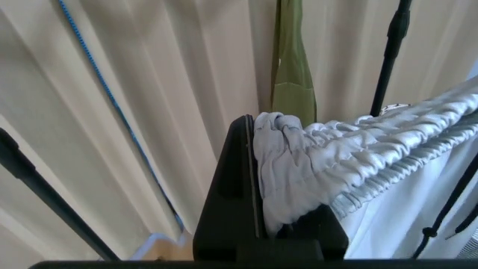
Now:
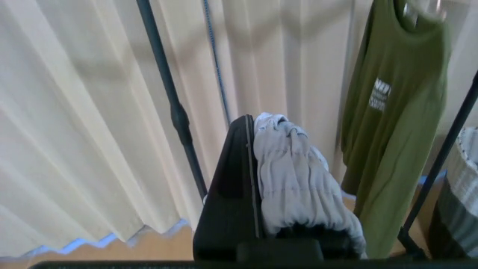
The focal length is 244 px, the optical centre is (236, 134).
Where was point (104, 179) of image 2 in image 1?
out of view
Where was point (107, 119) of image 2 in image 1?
out of view
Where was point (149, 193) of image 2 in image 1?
[41, 228]
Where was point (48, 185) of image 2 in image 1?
out of view
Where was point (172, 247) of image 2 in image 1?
out of view
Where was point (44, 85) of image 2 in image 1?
out of view
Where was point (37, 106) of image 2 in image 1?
out of view
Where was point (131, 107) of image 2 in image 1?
out of view
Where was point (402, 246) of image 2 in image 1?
hidden
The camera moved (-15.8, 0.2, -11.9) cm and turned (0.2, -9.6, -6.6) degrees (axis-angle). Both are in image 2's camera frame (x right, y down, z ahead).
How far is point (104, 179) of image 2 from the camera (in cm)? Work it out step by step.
Match in image 1: out of view, so can't triangulate
Estimated depth ~ 88.7 cm
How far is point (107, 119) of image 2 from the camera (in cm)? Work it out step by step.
Match in image 1: out of view, so can't triangulate
Estimated depth ~ 72.9 cm
